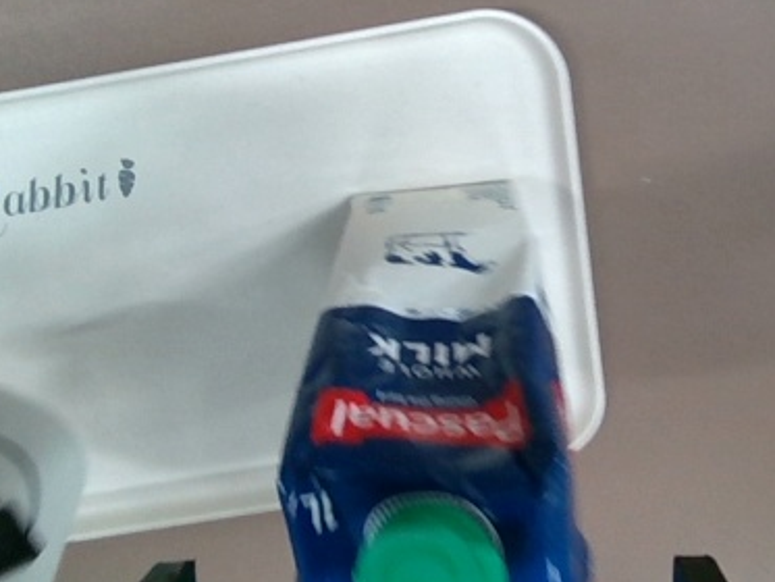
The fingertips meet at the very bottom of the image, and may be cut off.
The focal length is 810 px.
To get my fingers lined up with the tray seen at x=196, y=298, which way and how far do I move sideways? I need it in centimetres. Just the number. Count right as positive.
=> -12.3
Need to align with the milk seen at x=433, y=504: what's my horizontal and vertical correction? I need it in centimetres. Just the number. Use signs: + is right and down.
=> (-0.2, -0.7)
What distance along the pointing axis separates the jaws from the tray seen at x=196, y=298? I need it in centimetres. Just the number.
=> 21.4
